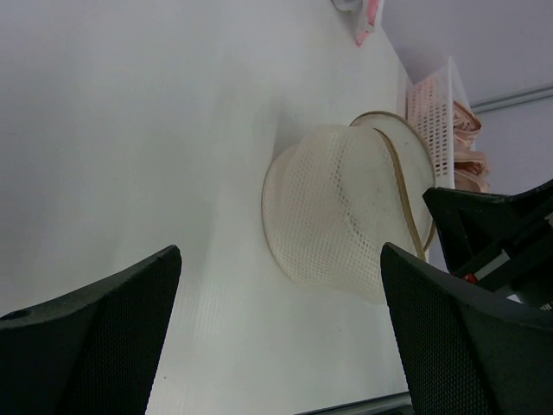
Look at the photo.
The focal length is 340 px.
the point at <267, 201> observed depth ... 355 millimeters.
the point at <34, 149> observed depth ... 196 millimeters.
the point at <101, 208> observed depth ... 223 millimeters.
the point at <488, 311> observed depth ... 75 millimeters.
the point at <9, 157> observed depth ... 187 millimeters.
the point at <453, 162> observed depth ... 623 millimeters.
